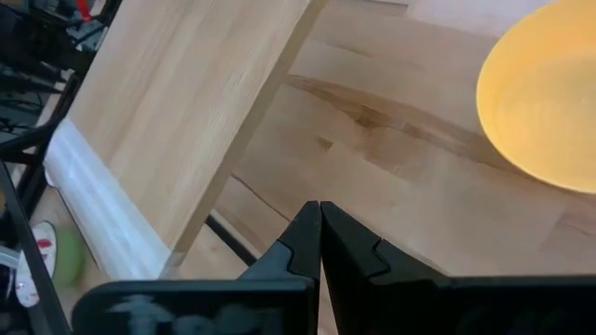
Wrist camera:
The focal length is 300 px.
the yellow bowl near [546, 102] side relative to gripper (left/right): right
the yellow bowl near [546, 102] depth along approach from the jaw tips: 11.1 centimetres
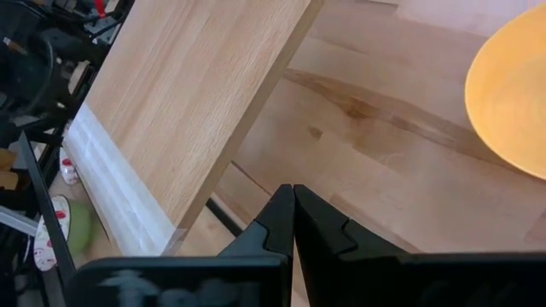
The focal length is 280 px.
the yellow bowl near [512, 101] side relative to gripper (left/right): right
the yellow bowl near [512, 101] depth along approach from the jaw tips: 10.5 centimetres
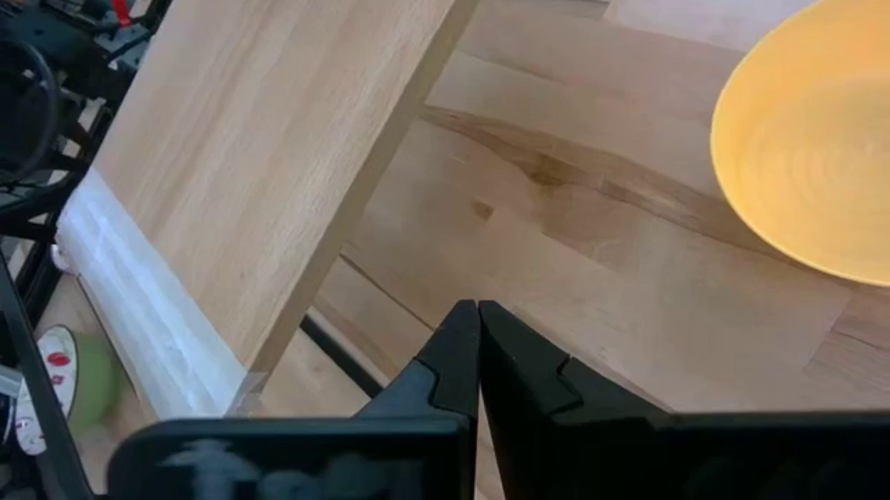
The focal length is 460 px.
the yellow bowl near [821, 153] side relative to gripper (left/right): right
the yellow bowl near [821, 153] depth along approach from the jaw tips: 10.8 centimetres
